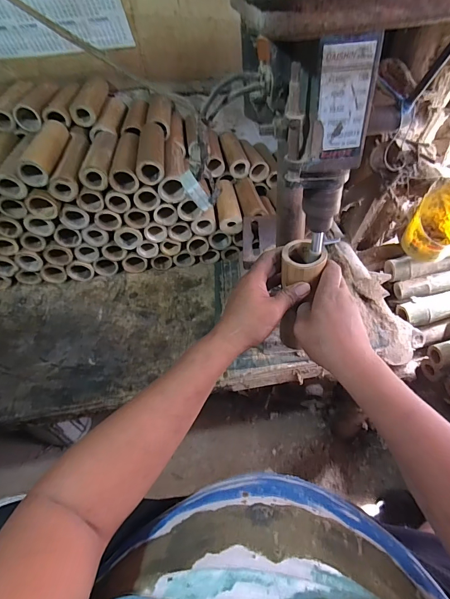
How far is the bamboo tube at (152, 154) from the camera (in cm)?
71.8
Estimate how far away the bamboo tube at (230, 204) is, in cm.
82.5
